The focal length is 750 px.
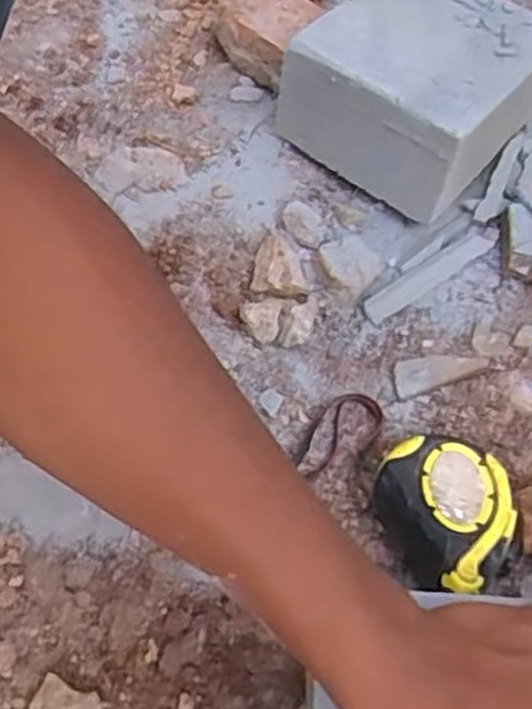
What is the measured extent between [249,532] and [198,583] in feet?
0.651

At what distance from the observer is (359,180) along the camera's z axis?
1.993 ft

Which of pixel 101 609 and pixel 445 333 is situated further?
pixel 445 333

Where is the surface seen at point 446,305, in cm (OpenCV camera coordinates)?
(13.9, -3.8, 57.8)

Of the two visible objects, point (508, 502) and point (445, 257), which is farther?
point (445, 257)

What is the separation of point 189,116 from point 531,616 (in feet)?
1.582

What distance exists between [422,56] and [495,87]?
61 mm

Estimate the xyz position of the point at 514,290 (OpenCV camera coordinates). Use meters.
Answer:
(0.193, -0.050, 0.580)

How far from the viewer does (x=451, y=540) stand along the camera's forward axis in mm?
445

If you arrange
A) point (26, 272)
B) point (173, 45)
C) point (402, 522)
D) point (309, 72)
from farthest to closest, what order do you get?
point (173, 45) > point (309, 72) > point (402, 522) > point (26, 272)

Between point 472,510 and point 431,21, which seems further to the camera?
point 431,21

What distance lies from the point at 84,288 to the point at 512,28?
0.485 meters

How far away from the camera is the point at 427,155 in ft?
1.764

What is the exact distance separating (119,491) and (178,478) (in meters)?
0.024

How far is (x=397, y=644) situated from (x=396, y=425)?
0.246 metres

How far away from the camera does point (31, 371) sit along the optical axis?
25.5 centimetres

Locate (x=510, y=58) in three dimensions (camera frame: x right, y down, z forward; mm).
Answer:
(192, -231, 559)

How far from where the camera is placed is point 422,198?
0.576 m

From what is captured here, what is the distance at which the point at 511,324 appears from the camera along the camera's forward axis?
1.860 feet

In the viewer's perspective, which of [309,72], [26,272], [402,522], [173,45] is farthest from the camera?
[173,45]

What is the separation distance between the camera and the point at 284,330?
567 millimetres

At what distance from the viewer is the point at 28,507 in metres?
0.496

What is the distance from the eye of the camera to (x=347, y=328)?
58.0cm
